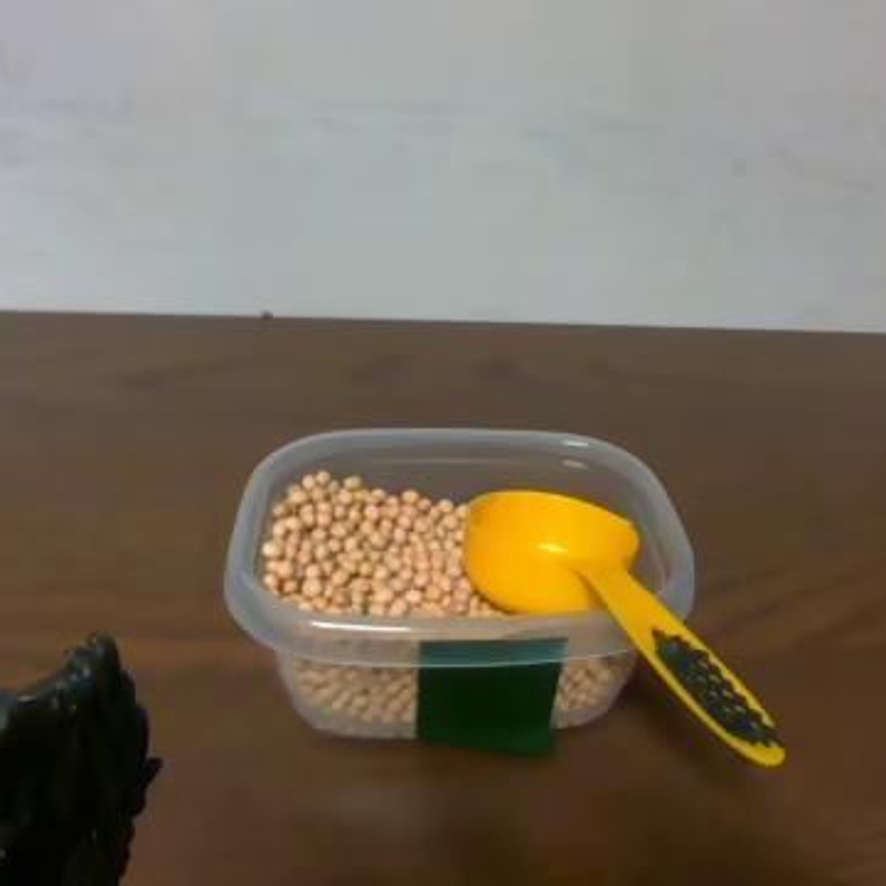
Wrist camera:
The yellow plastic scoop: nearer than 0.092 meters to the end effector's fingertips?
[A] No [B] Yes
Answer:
[A]
